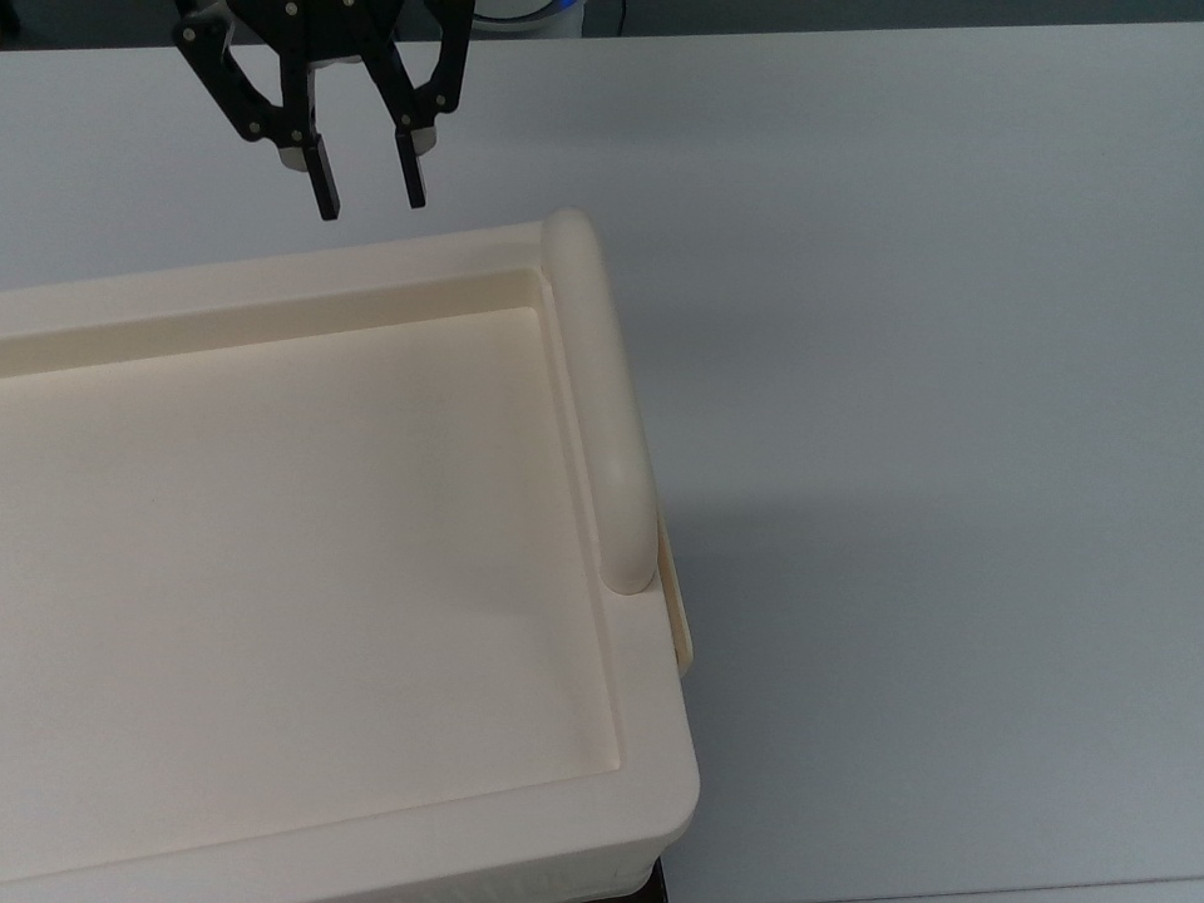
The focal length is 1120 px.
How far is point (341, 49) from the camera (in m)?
0.507
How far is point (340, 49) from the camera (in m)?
0.507
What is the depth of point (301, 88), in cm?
50.9
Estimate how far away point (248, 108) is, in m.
0.516
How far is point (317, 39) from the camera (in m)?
0.504
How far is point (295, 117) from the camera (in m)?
0.520
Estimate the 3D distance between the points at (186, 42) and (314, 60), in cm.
5.6
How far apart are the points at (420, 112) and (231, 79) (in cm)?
8.6
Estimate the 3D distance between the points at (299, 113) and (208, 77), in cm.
4.2
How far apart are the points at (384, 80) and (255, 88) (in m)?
0.068
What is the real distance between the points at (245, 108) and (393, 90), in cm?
6.9
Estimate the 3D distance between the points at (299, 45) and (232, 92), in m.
0.040
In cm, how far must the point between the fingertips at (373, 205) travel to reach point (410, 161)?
3.5
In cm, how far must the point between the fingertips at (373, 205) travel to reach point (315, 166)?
3.6
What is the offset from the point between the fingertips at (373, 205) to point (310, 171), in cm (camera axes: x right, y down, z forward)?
-2.6, -1.1, -2.3
